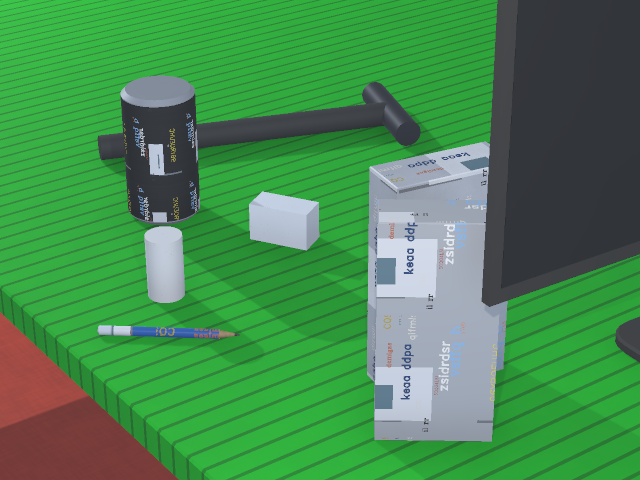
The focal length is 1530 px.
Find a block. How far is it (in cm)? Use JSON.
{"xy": [284, 220], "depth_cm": 134.1}
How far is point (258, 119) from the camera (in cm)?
154.0
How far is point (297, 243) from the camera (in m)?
1.346
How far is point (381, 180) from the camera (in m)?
1.072
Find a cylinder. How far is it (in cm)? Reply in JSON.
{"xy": [164, 264], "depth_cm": 124.7}
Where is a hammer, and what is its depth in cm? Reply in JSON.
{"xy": [297, 124], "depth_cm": 154.6}
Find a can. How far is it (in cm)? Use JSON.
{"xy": [160, 149], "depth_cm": 135.0}
